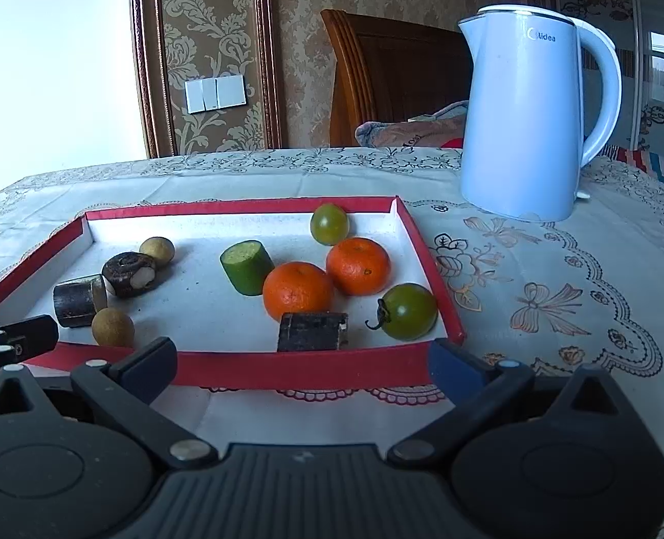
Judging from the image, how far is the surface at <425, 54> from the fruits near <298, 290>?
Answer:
I'd say 1512 millimetres.
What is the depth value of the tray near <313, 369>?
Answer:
About 179 millimetres.
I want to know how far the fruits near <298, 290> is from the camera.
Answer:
219 millimetres, roughly.
